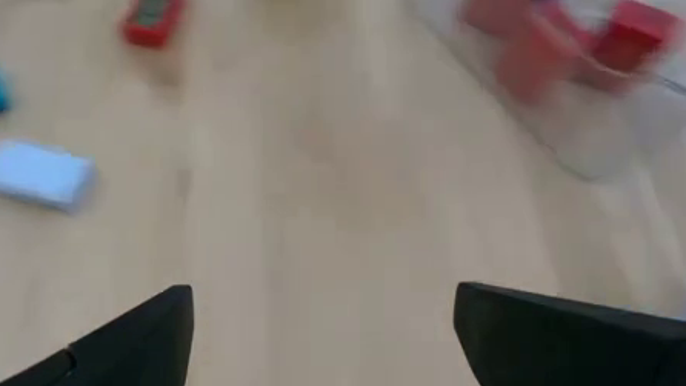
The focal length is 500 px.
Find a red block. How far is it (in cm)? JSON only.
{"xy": [143, 34], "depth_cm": 38.3}
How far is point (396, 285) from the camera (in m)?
0.320
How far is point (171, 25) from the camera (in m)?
0.394
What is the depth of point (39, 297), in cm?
30.9
